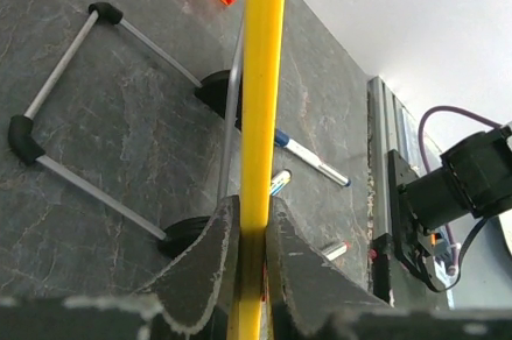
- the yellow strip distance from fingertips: 8 centimetres
